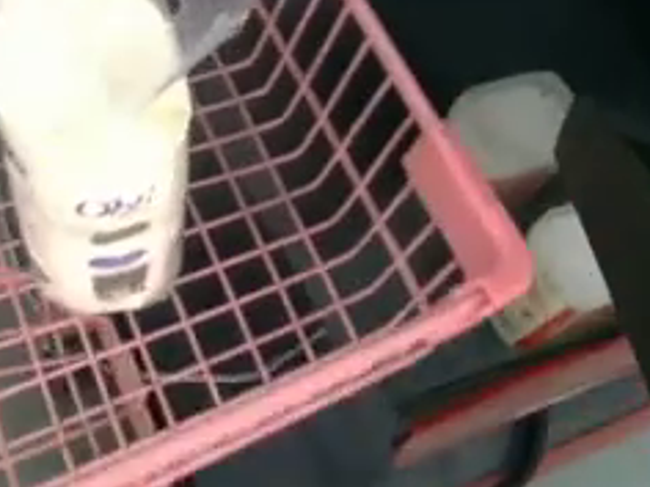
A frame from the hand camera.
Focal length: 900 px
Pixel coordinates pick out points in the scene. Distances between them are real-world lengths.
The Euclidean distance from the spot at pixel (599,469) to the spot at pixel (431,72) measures 65.4 cm.
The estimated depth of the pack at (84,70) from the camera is 29.5 cm.
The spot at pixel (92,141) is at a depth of 30.1 cm.
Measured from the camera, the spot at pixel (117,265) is 37.6 cm away.
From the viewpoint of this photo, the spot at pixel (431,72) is 71.6 cm away.
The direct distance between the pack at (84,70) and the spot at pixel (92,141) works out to 2.5 cm.
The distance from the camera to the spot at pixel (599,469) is 118.1 cm.
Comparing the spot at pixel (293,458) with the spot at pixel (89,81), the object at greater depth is the spot at pixel (293,458).
